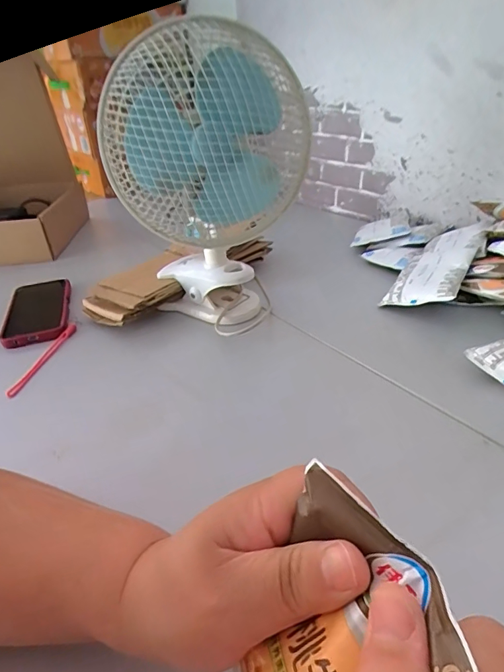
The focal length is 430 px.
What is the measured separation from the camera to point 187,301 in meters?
0.60

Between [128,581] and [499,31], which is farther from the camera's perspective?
[499,31]

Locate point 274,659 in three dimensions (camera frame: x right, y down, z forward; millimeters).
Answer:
(9, 122, 164)

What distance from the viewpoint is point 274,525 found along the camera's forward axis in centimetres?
17.9

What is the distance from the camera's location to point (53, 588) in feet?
0.71

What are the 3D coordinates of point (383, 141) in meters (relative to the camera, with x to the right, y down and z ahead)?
(0.239, -0.353, 0.783)

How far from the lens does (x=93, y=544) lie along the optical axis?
0.23 meters

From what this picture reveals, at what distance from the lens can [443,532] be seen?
31.3cm

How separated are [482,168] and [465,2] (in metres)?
0.22

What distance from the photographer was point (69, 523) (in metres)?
0.24

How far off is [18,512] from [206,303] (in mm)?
380

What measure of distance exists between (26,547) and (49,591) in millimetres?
29

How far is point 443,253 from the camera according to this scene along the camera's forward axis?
586 millimetres

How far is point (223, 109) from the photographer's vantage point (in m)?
0.40

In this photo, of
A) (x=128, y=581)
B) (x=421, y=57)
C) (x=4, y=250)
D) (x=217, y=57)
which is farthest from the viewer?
(x=4, y=250)

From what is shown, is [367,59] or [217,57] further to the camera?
[367,59]

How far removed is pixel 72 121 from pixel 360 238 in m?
1.30

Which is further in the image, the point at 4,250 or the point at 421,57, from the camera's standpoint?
the point at 4,250

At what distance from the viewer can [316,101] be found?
84.5 cm

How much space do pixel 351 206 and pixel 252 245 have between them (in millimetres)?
331

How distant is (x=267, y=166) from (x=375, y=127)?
0.45m

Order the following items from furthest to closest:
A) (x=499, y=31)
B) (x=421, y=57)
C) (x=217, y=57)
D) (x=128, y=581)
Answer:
(x=421, y=57), (x=499, y=31), (x=217, y=57), (x=128, y=581)

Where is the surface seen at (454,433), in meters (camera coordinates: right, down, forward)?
(0.177, 0.085, 0.378)
